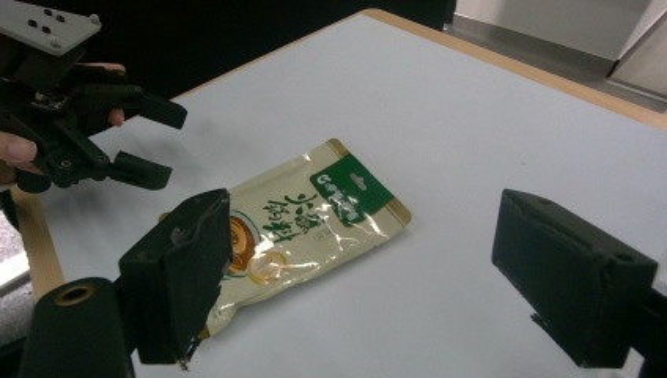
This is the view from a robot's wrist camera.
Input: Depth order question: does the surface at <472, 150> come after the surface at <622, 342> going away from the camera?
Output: Yes.
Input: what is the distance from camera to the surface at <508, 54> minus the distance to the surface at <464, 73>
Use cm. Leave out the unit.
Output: 116.1
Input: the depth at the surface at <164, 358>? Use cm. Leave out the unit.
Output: 6.7
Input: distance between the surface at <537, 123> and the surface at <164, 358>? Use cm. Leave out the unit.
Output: 38.8
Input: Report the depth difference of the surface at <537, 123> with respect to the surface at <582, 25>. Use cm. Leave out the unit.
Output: -102.0
